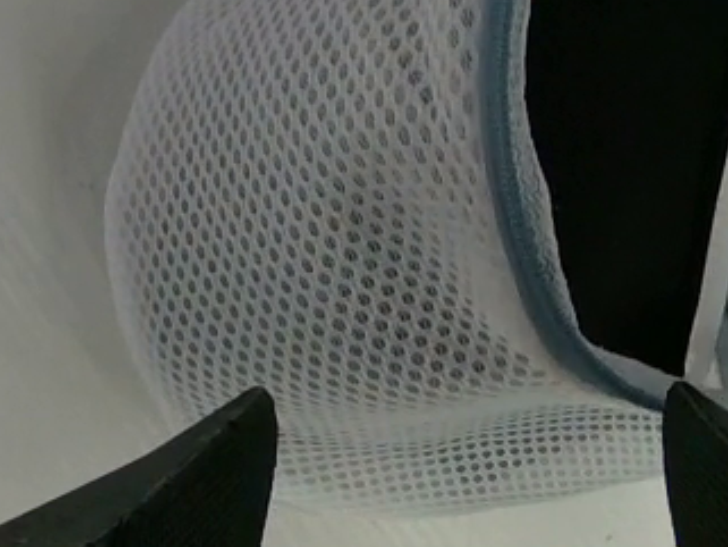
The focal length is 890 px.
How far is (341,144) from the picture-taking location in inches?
6.05

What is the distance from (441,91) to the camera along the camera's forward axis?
13.8 centimetres

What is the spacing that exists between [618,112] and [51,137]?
143mm

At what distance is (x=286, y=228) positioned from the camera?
6.49 inches

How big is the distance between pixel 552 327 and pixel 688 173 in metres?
0.096

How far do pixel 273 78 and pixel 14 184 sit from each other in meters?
0.101

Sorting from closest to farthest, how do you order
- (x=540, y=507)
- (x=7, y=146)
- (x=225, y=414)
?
(x=225, y=414) → (x=7, y=146) → (x=540, y=507)

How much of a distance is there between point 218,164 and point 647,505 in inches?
9.07

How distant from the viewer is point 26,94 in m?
0.235

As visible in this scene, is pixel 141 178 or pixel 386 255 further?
pixel 141 178

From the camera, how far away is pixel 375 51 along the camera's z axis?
0.483ft

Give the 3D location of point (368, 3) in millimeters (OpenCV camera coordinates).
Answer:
(1, -45, 151)

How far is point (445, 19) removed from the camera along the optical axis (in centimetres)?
13.8

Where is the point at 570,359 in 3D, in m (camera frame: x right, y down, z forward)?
(0.033, 0.014, 0.137)

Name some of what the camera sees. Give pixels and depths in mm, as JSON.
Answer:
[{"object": "laundry bag", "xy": [327, 209], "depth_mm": 158}, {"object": "bra", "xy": [636, 130], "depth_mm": 200}]

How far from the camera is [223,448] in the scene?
0.121 metres

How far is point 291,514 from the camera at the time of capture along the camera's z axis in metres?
0.273

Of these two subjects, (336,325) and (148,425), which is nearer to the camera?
(336,325)
